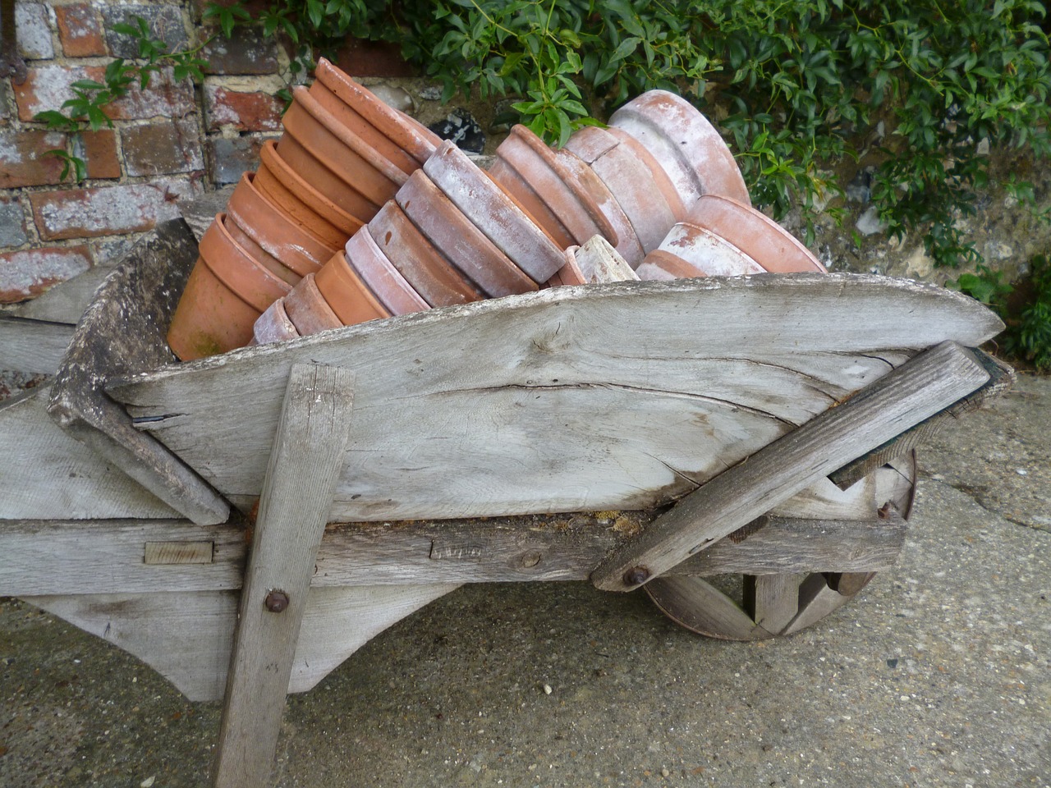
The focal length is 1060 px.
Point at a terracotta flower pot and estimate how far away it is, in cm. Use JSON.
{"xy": [221, 297], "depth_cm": 108.5}
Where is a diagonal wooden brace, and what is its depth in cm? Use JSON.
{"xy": [796, 461], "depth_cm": 99.6}
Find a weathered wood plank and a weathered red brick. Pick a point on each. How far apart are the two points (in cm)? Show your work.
Weathered wood plank: at (558, 387), depth ≈ 93.4 cm
Weathered red brick: at (122, 108), depth ≈ 142.6 cm
Difference in the image plane ≈ 68.4 cm
Depth difference = 142.6 - 93.4 = 49.2 cm
Distance = sqrt(difference in the image plane^2 + depth difference^2) = sqrt(68.4^2 + 49.2^2) = 84.3 cm
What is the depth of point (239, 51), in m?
1.493
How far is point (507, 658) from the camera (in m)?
1.371
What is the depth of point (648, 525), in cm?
105.3
